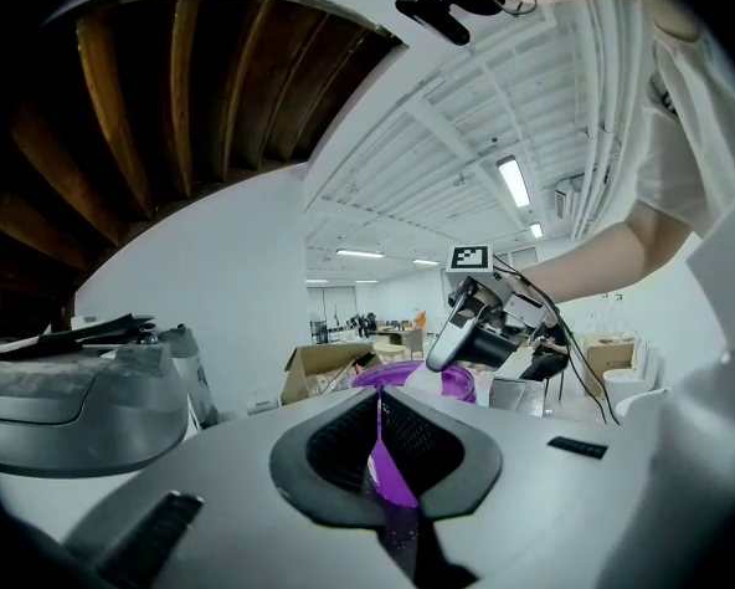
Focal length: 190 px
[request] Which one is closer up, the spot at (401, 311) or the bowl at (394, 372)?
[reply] the bowl at (394, 372)
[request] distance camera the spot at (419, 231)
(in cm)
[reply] approx. 361.3 cm
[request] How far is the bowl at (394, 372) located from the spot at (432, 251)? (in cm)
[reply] approx. 468.2 cm
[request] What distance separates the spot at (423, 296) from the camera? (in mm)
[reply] approx. 4876 mm
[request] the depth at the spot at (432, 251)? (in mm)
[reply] approx. 4534 mm
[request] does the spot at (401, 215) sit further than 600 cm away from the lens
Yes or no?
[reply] no
